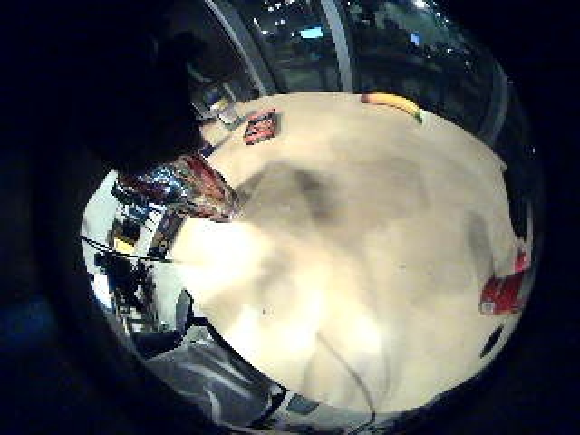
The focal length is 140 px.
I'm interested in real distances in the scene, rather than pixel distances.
est. distance the point at (385, 96) to the point at (365, 100): 6 centimetres
the point at (385, 96) range from camera: 28 centimetres
sensor-to-point at (365, 100) distance: 33 centimetres
